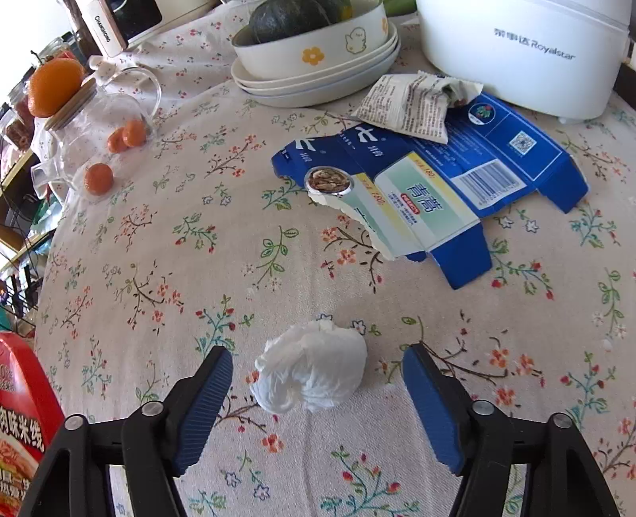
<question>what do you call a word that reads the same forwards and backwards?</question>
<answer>It's called a palindrome.</answer>
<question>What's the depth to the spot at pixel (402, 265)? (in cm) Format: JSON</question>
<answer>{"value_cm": 15.4}</answer>
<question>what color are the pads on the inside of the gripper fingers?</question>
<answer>The gripper pads are dark blue.</answer>
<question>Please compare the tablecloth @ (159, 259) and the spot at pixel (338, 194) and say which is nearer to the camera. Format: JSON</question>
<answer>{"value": "spot at pixel (338, 194)"}</answer>
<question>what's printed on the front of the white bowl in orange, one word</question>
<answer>Flower</answer>
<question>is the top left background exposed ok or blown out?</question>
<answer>It's blown out to near white in the top left corner.</answer>
